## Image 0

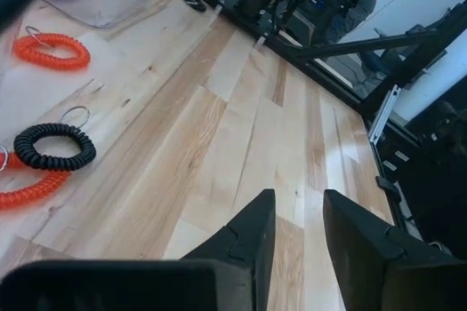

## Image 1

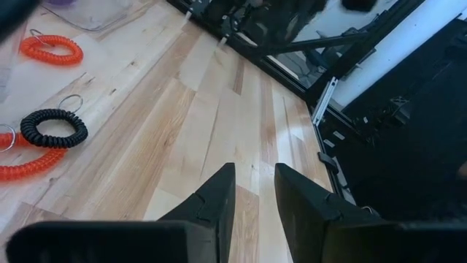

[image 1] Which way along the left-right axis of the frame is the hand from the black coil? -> Right
